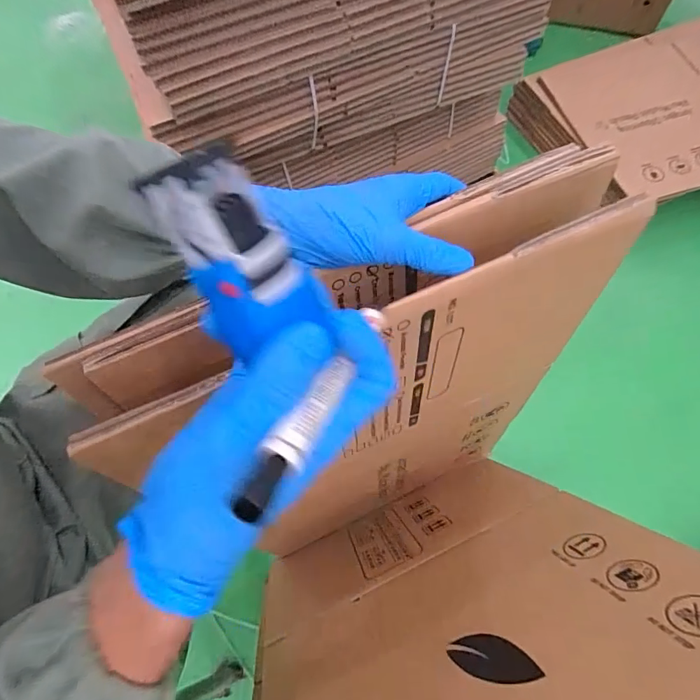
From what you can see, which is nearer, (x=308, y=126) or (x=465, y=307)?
(x=465, y=307)

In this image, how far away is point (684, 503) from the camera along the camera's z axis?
2.521 ft

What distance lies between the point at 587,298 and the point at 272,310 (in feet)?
1.111

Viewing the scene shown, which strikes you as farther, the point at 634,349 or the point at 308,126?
the point at 634,349

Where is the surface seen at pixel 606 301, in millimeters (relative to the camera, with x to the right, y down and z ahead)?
(503, -94, 861)

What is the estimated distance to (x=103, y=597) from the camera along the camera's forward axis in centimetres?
20.2

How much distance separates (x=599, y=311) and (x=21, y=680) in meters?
0.945

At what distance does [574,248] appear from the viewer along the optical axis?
317 mm

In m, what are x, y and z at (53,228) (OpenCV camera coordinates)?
(-0.172, -0.070, 0.255)

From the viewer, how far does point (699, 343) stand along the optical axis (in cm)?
88.6

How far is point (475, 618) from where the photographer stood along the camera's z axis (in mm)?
428

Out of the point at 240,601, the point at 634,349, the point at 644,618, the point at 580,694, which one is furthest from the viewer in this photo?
the point at 634,349

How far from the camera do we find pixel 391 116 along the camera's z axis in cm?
70.2

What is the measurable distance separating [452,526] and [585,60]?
1.180 metres

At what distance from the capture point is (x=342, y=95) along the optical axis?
0.623 m

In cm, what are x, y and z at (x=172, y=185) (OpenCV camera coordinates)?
(-6.1, -5.7, 15.1)

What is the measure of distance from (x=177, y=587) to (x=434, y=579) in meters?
0.414

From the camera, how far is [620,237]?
1.088 feet

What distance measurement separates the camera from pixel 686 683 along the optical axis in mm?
296

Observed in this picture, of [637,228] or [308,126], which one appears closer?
[637,228]

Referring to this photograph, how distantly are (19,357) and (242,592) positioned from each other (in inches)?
20.11

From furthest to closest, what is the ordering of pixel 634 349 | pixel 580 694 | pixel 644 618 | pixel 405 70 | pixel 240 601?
pixel 634 349 → pixel 240 601 → pixel 405 70 → pixel 644 618 → pixel 580 694

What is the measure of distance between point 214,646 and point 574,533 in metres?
0.590
